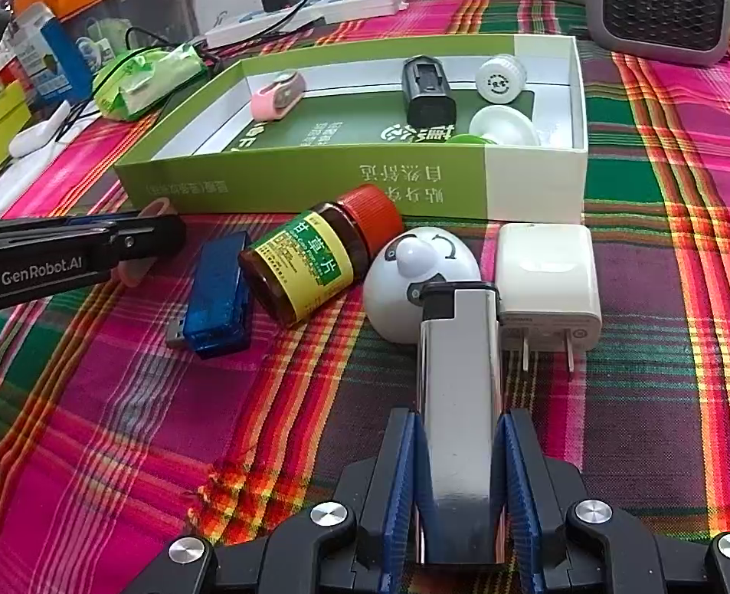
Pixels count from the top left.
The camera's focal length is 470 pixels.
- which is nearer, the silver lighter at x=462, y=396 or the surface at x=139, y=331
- The silver lighter at x=462, y=396.
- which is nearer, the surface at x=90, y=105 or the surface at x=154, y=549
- The surface at x=154, y=549.
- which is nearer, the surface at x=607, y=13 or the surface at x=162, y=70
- The surface at x=607, y=13.
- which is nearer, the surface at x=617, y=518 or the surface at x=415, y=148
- The surface at x=617, y=518.
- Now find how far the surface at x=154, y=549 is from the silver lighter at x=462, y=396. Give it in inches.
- 4 inches.
